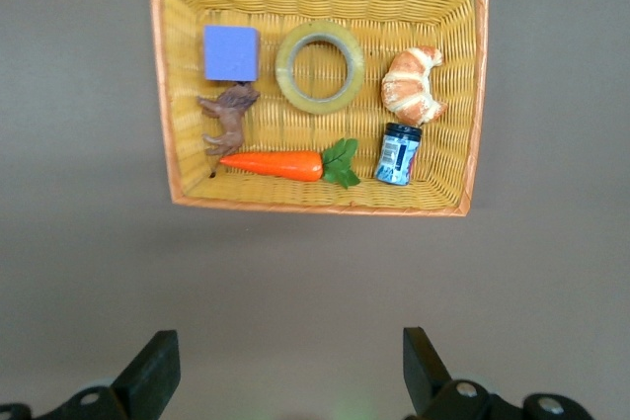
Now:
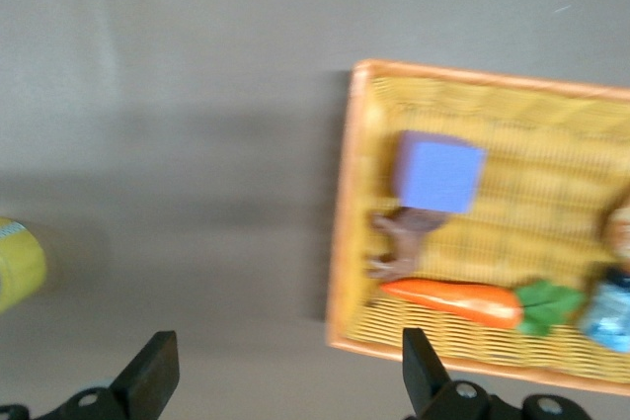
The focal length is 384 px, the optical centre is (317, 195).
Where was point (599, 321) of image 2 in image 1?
[383, 163]
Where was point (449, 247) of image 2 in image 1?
[270, 124]
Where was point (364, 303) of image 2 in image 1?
[206, 175]
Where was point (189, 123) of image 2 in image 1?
[46, 43]
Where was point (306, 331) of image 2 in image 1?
[171, 211]
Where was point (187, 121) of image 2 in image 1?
[45, 41]
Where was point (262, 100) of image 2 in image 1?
[103, 18]
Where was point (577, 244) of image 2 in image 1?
[365, 112]
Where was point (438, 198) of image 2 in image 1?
[230, 70]
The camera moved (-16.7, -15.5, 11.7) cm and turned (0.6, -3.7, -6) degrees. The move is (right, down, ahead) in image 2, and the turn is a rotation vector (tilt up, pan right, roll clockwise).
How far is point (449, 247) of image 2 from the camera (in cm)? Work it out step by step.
Same point in image 1: (270, 124)
Lens distortion: small
With the camera's turn undone = (270, 124) rotated by (-0.6, 3.7, 6) degrees = (302, 125)
Disparity in x = 302 - 449 = -147 px
Pixels from centre = 302 - 317 = -15 px
Depth = (focal length * move right - pixels from centre * move ahead) / disparity = (384 * (-16.7) - (-15) * 11.7) / (-147) = (-6412.8 - (-175.5)) / (-147) = -6237.3 / (-147) = 42.4 cm
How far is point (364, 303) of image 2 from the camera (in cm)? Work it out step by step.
Same point in image 1: (206, 175)
Lens distortion: small
With the camera's turn undone = (206, 175) rotated by (-0.6, 3.7, 6) degrees = (235, 169)
Disparity in y = 169 - 303 = -134 px
Pixels from centre = 169 - 195 = -26 px
Depth = (focal length * move down - pixels from centre * move ahead) / disparity = (384 * (-15.5) - (-26) * 11.7) / (-134) = (-5952 - (-304.2)) / (-134) = -5647.8 / (-134) = 42.1 cm
